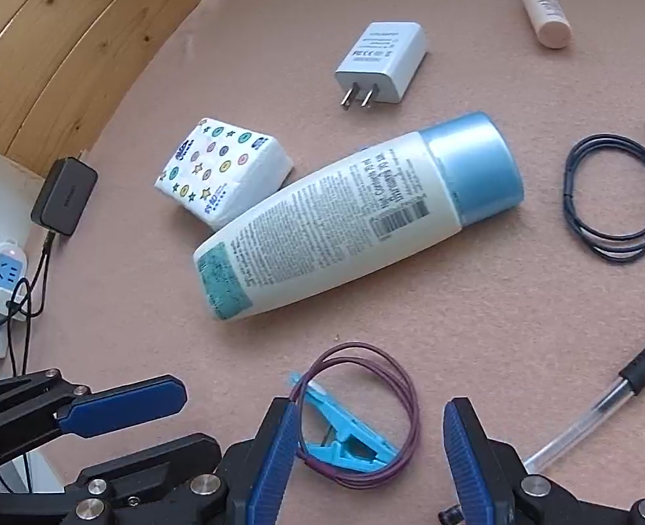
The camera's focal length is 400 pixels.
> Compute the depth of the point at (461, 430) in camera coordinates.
It's 97 millimeters away.
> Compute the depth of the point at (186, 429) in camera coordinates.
It's 188 millimeters away.
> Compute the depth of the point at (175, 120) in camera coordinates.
It's 303 millimeters away.
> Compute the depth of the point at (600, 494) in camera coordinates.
It's 98 millimeters away.
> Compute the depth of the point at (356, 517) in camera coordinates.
It's 135 millimeters away.
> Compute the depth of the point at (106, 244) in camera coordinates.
It's 286 millimeters away.
